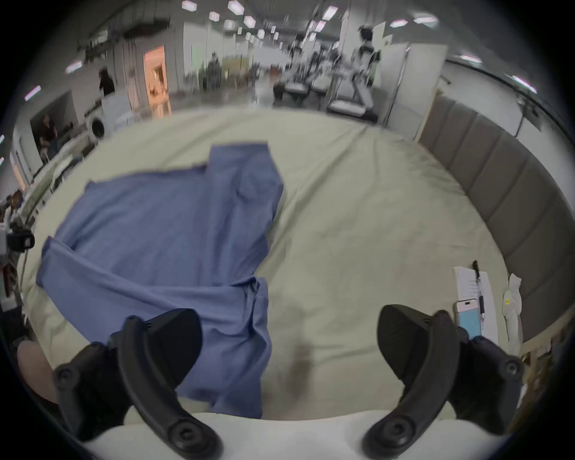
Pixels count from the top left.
**Question:** If I'm looking through this camera, how far away is the spot at column 265, row 125?
A. 79.7 cm
B. 123.1 cm
C. 33.4 cm
D. 51.6 cm
**Answer:** D

**Question:** If I'm looking through this camera, how far away is the spot at column 169, row 177?
A. 29.9 cm
B. 13.9 cm
**Answer:** A

**Question:** If I'm looking through this camera, how far away is the spot at column 191, row 285?
A. 11.0 cm
B. 17.4 cm
C. 4.4 cm
D. 7.0 cm
**Answer:** B

**Question:** If I'm looking through this camera, how far away is the spot at column 232, row 85?
A. 1225.4 cm
B. 750.7 cm
C. 460.0 cm
D. 2000.0 cm
**Answer:** C

**Question:** If I'm looking through this camera, how far away is the spot at column 261, row 131?
A. 32.3 cm
B. 68.8 cm
C. 47.1 cm
**Answer:** C

**Question:** If I'm looking through this camera, how far away is the spot at column 273, row 259?
A. 14.6 cm
B. 21.0 cm
**Answer:** B

